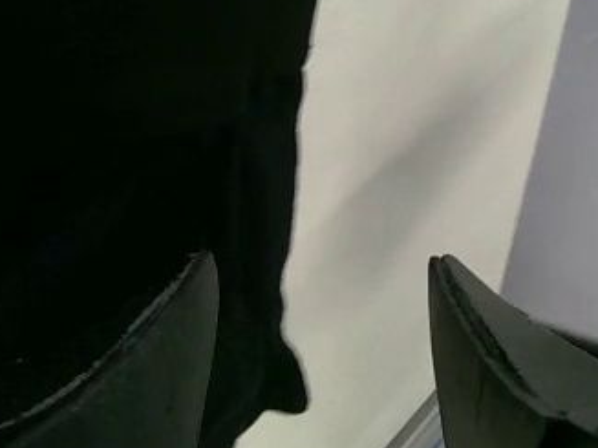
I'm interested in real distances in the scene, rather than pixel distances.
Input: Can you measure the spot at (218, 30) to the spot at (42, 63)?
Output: 45 mm
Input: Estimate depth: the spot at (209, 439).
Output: 273 mm
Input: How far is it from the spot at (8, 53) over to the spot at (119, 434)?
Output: 87 mm
